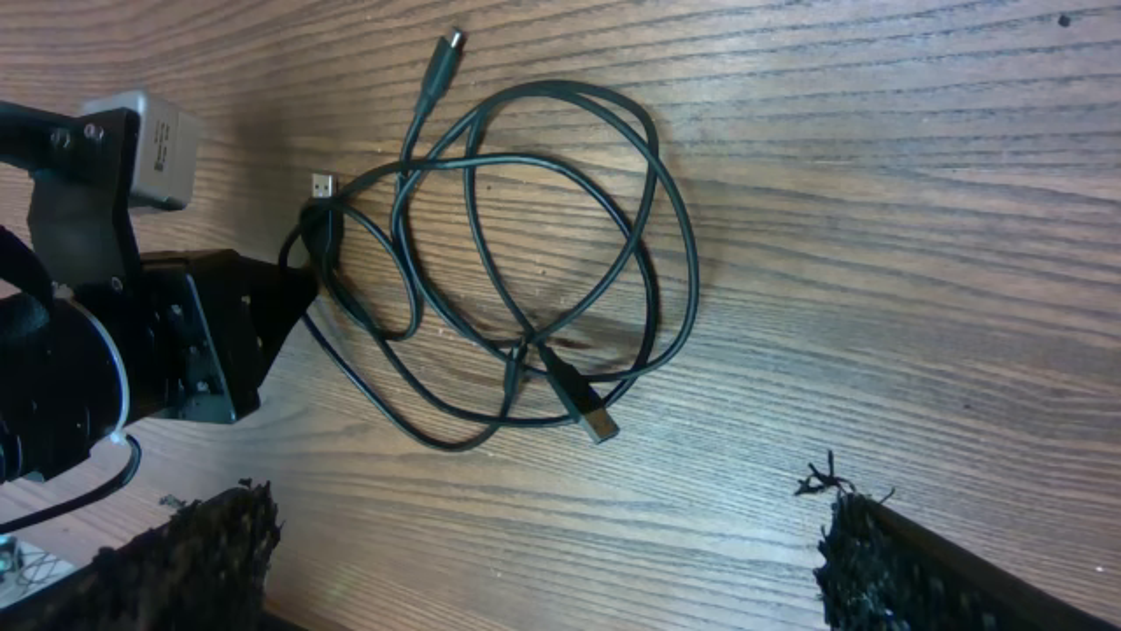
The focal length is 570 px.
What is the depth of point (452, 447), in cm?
31.7
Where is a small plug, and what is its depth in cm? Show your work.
Pixel: (578, 395)
Opposite edges: (545, 346), (606, 438)
Size in pixels = √((606 - 545)² + (438 - 346)²) = 110 px
Real size ≈ 5.0 cm
Distance = focal length · real size / size in pixels = 570 · 5.0 / 110 = 25.9 cm
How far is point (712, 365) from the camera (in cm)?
24.5
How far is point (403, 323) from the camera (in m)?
0.305
